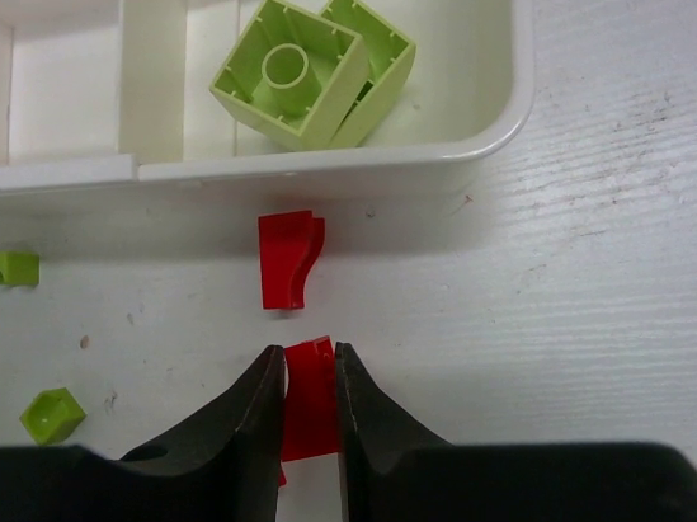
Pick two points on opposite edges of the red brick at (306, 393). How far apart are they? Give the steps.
True size ≈ 3.3 cm
Endpoints: (304, 342), (310, 457)
Apparent size = √((310 - 304)² + (457 - 342)²) = 115 px
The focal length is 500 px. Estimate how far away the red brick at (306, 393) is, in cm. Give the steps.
Depth = focal length · true size / apparent size = 500 · 3.3 / 115 = 14.3 cm
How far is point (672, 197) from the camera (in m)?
0.149
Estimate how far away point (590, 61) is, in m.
0.157
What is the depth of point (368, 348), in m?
0.173
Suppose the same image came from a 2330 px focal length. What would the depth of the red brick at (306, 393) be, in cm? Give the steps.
Depth = focal length · true size / apparent size = 2330 · 3.3 / 115 = 66.9 cm
